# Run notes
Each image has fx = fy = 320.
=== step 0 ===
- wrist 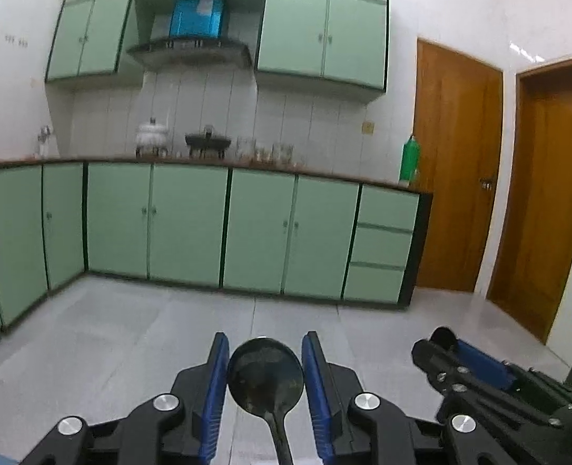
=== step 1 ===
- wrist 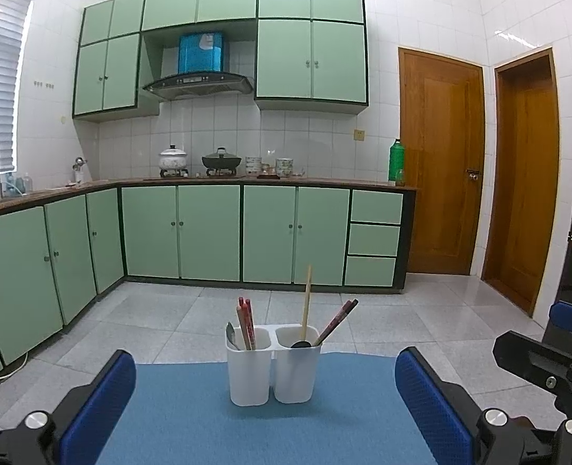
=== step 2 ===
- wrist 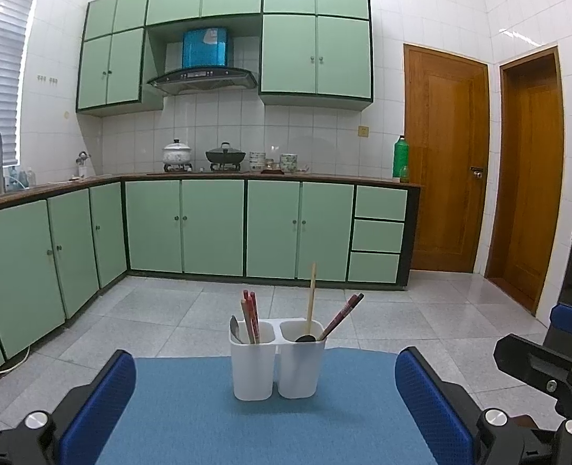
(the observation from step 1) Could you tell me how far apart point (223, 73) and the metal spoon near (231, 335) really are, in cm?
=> 206 centimetres
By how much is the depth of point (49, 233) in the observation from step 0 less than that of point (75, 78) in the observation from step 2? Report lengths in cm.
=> 65 centimetres
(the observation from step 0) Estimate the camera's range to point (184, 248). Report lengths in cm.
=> 184 centimetres
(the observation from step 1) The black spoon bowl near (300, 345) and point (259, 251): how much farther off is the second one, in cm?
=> 178 centimetres
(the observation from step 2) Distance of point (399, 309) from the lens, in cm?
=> 199 centimetres
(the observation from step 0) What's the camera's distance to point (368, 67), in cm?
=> 174 centimetres
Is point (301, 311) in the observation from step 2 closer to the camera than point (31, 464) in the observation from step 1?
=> No
